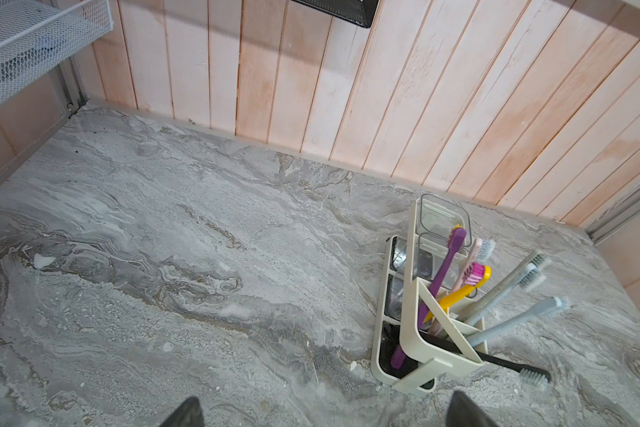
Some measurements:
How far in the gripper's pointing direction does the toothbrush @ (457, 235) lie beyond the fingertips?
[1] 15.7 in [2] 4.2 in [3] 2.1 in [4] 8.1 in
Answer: 4
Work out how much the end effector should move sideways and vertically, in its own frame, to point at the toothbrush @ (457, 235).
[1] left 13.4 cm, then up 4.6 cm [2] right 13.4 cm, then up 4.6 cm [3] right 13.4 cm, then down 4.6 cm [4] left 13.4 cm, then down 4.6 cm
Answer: 3
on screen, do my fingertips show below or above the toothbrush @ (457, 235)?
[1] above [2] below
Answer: 2
